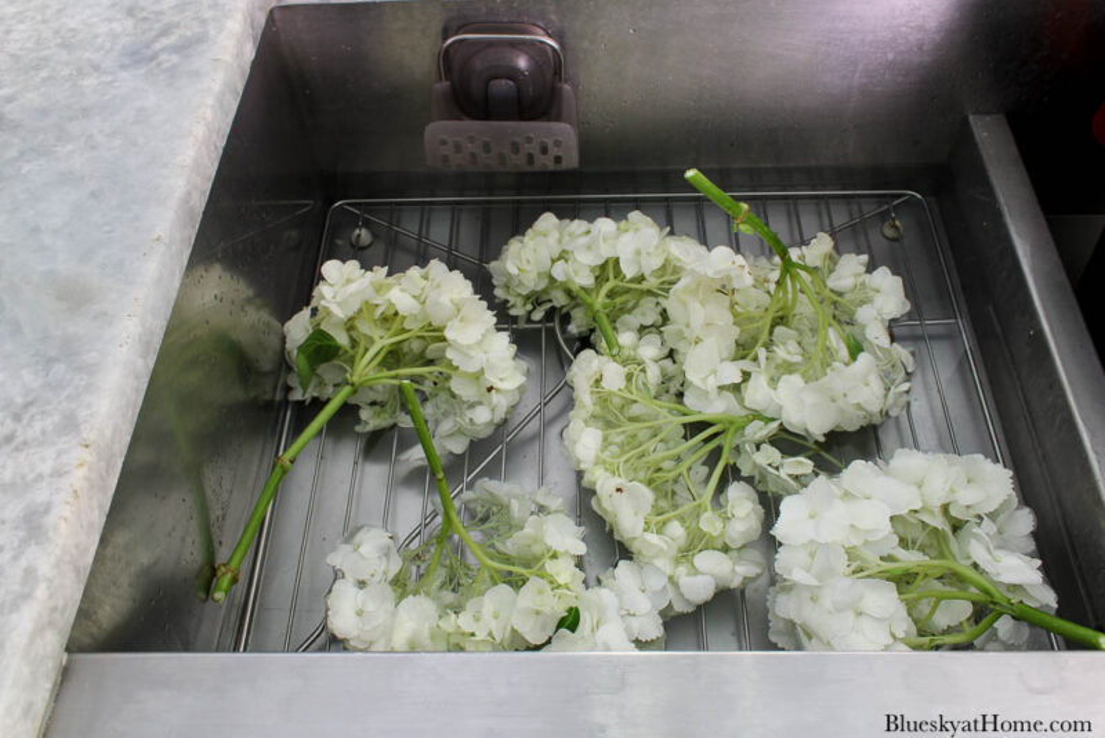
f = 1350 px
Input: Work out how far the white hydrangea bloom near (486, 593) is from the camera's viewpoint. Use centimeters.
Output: 74.7 centimeters
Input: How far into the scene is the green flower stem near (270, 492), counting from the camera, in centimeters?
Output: 81.7 centimeters
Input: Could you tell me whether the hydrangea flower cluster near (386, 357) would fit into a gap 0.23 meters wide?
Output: Yes
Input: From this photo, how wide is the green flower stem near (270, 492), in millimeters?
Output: 7 millimeters
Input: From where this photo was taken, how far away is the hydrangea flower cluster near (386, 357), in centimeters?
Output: 88.6 centimeters
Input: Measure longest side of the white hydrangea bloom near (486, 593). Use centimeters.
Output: 18.7 centimeters
